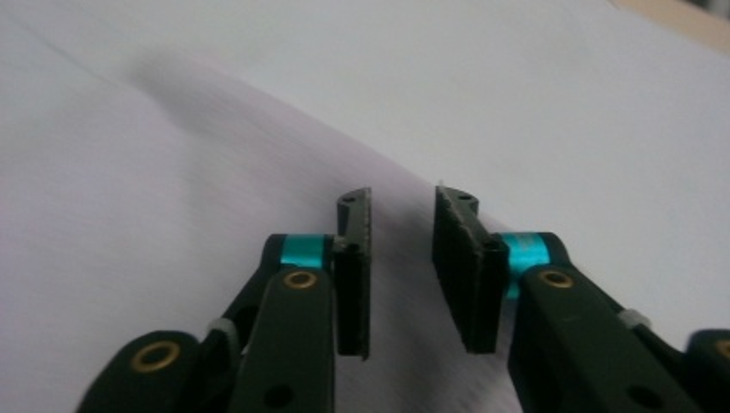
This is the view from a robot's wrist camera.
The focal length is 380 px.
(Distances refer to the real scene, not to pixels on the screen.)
Q1. Now find how far the spot at pixel (128, 326) is from the spot at pixel (534, 190).
A1. about 172 millimeters

Q2. Is the gap between the camera and the spot at pixel (534, 190) smaller than 310 millimeters? (yes/no)
A2. yes

Q3. is the spot at pixel (674, 128) closer than 400 millimeters to the camera
(yes/no)
A3. yes

Q4. Quick one: depth of the spot at pixel (76, 76)?
A4. about 182 millimeters

Q5. Quick one: how much further out is the spot at pixel (317, 143) than the spot at pixel (128, 326)?
A5. about 40 millimeters

